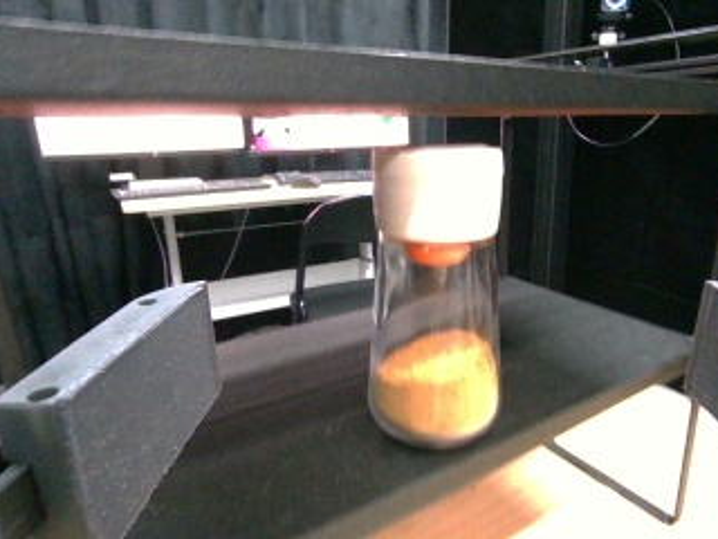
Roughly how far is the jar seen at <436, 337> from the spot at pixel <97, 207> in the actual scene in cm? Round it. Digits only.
180
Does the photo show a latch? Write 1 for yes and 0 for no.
0
